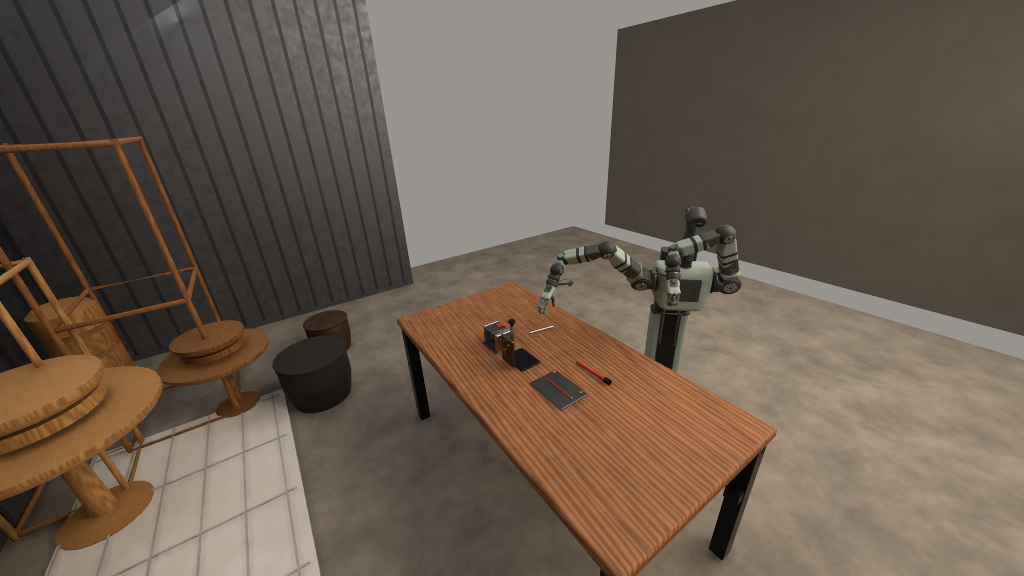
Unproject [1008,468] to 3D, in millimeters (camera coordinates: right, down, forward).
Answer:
(2817, 1024, 2120)

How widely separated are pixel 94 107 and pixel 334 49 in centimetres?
186.4

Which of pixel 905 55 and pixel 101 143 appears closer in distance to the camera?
pixel 101 143

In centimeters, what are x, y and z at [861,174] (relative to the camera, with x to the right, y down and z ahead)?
(357.8, -116.2, 382.6)

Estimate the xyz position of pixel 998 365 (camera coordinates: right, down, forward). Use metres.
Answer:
(3.796, 0.605, 2.916)

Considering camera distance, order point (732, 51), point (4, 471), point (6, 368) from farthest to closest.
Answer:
point (732, 51), point (6, 368), point (4, 471)

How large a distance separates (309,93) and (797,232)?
5501 millimetres

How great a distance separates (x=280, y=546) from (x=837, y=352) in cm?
417.2

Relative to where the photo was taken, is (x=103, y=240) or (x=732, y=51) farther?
(x=732, y=51)

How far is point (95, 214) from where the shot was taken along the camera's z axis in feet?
9.87

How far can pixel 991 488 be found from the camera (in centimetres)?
201.8

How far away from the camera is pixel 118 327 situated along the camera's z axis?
3315mm

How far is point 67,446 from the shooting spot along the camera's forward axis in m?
1.63

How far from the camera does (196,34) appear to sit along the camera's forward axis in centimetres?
299.5

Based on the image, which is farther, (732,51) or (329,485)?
(732,51)

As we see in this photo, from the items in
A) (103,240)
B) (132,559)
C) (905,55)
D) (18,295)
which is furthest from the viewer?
(905,55)

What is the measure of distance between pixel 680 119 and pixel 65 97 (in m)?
6.21

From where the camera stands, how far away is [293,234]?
3.85 meters

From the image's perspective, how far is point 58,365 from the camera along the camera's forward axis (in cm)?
182.0

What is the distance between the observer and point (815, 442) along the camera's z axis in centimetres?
233.4

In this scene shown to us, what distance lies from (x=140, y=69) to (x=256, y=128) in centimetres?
78.6

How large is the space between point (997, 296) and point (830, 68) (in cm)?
258.7

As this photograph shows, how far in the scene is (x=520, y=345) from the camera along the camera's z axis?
2021 millimetres
